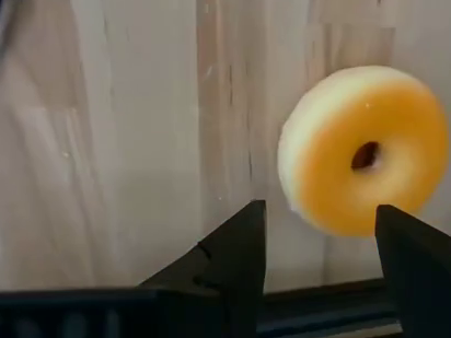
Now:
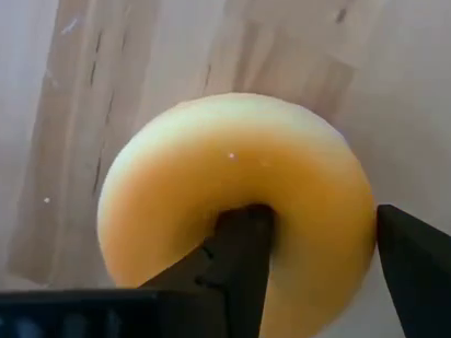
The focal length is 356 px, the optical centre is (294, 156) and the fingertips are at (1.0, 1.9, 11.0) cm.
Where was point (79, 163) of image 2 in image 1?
[235, 166]
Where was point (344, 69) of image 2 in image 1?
[389, 31]
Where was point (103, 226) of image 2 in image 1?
[298, 186]
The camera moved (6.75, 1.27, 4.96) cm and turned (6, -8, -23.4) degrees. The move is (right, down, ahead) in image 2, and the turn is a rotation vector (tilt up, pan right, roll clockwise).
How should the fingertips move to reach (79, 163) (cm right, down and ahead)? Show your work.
Same point in image 1: (235, 166)
Lens distortion: small
With the camera's turn undone = (235, 166) rotated by (-6, 8, 23.4) degrees = (277, 188)
Shift in x = 277 − 79 = 198 px
Pixels from centre = 277 − 294 = -17 px
Depth = (focal length × move right − pixels from centre × move ahead) / shift = (356 × 6.75 − (-17) × 4.96) / 198 = (2403 − (-84.32)) / 198 = 2487.32 / 198 = 12.6 cm
Right of the camera = (x − centre x) × depth / focal length = (79 − 294) × 12.6 / 356 = -7.6 cm
Down from the camera = (y − centre y) × depth / focal length = (163 − 156) × 12.6 / 356 = 0.2 cm
From the fingertips = (right, down, depth) − fingertips = (-7.6, 0.2, 12.6) − (1.0, 1.9, 11.0) = (-8.6, -1.7, 1.6) cm
Is that point where the fingertips would close? no
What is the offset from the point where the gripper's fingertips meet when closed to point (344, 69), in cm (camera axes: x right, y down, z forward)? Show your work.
Same point in image 1: (389, 31)
Lens distortion: small
With the camera's turn undone = (389, 31) rotated by (-6, 8, 23.4) degrees = (477, 124)
Shift in x = 477 − 344 = 133 px
Pixels from centre = 477 − 294 = 183 px
Depth = (focal length × move right − pixels from centre × move ahead) / shift = (356 × 6.75 − 183 × 4.96) / 133 = (2403 − 907.68) / 133 = 1495.32 / 133 = 11.2 cm
Right of the camera = (x − centre x) × depth / focal length = (344 − 294) × 11.2 / 356 = 1.6 cm
Down from the camera = (y − centre y) × depth / focal length = (69 − 156) × 11.2 / 356 = -2.7 cm
From the fingertips = (right, down, depth) − fingertips = (1.6, -2.7, 11.2) − (1.0, 1.9, 11.0) = (0.6, -4.6, 0.2) cm
Is that point where the fingertips would close? no
